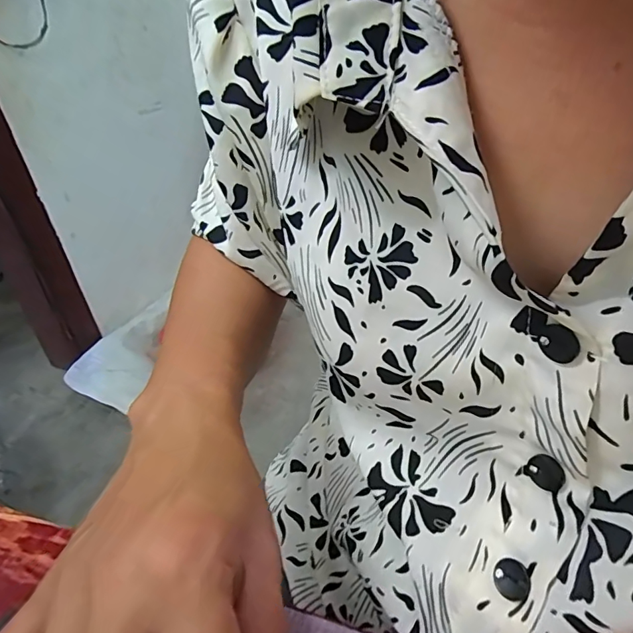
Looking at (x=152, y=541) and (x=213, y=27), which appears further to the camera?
(x=213, y=27)

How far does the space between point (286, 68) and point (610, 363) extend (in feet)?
0.551

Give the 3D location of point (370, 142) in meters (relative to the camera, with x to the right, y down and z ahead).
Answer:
(0.021, -0.068, 0.173)

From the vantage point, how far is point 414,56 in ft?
0.423

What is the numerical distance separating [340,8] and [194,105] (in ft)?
6.260

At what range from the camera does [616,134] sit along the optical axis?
11.4 cm

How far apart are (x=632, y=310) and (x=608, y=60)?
66mm

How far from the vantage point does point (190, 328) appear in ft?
0.924

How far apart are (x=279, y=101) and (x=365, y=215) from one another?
0.228ft

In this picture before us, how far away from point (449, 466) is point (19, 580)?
0.222 m

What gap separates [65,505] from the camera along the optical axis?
1133 millimetres

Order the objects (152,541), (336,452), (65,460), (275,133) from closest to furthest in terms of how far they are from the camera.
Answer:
(152,541)
(275,133)
(336,452)
(65,460)

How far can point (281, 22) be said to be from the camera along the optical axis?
188 mm

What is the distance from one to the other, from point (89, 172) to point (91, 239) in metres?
0.204

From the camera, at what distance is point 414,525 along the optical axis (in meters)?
0.192

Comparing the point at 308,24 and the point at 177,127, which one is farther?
the point at 177,127

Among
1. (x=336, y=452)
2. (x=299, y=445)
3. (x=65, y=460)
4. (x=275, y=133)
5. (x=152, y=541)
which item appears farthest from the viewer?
(x=65, y=460)

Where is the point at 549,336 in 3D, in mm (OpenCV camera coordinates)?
(71, 6, 140)

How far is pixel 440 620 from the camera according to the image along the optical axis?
176 mm

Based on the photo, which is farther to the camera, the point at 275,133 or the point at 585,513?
the point at 275,133

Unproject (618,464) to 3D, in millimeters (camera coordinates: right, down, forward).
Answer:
(91, 44, 140)

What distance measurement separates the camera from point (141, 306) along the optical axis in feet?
5.534

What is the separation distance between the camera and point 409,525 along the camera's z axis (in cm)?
19.3
